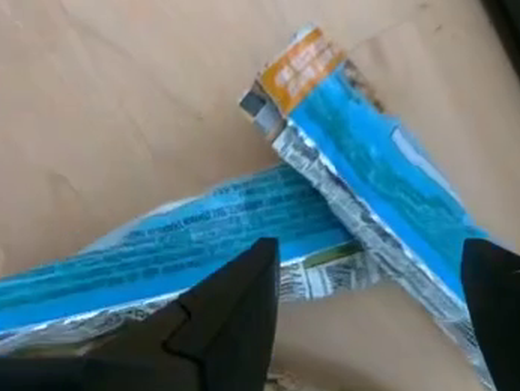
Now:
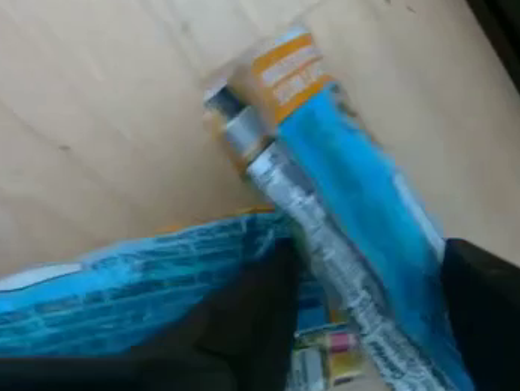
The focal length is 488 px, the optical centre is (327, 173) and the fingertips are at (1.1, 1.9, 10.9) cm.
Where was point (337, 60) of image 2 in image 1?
[398, 72]
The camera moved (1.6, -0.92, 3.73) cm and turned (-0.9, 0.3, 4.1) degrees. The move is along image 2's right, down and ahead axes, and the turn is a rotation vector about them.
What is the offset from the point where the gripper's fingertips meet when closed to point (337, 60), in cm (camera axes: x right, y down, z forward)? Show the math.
Same point in image 1: (398, 72)
Lens distortion: small
With the camera's turn undone = (398, 72) rotated by (0.9, -0.3, -4.1) degrees = (388, 59)
Shift in x = 388 - 337 = 51 px
Pixels from centre = 388 - 327 = 61 px
Depth = (focal length * move right - pixels from centre * move ahead) / shift = (488 * 1.6 - 61 * 3.73) / 51 = (780.8 - 227.53) / 51 = 553.27 / 51 = 10.8 cm
Right of the camera = (x - centre x) * depth / focal length = (337 - 327) * 10.8 / 488 = 0.2 cm
Down from the camera = (y - centre y) * depth / focal length = (60 - 173) * 10.8 / 488 = -2.5 cm
From the fingertips = (right, down, depth) - fingertips = (0.2, -2.5, 10.8) - (1.1, 1.9, 10.9) = (-0.9, -4.4, -0.1) cm
Between the fingers? no
